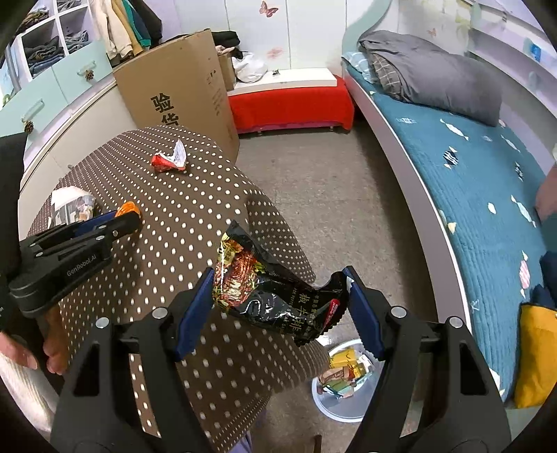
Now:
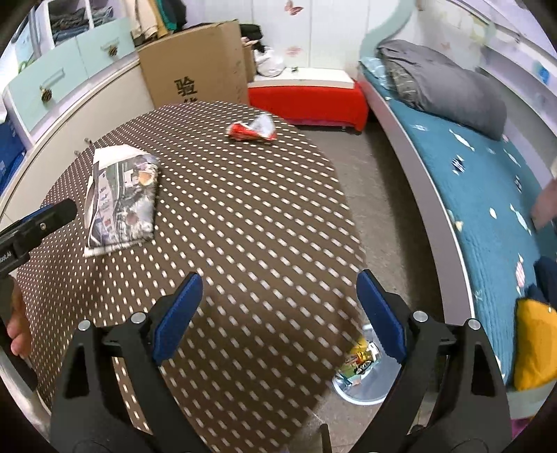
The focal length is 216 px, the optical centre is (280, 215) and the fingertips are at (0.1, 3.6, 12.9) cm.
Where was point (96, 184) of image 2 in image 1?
[54, 223]
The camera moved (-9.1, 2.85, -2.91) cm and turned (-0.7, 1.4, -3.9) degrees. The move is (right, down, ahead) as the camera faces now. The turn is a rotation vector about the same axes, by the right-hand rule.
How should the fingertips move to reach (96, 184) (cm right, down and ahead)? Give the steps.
In image 1: (54, 223)
Lens distortion: too large to triangulate
Estimated depth ~ 19.2 cm
Right of the camera ~ -22.7 cm
Down from the camera ~ -3.8 cm
Offset = (right, down, depth) - fingertips = (-22.7, -3.8, 19.2) - (0.1, 3.6, 12.9) = (-22.8, -7.4, 6.3) cm
Would the fingertips close on that exact spot? no
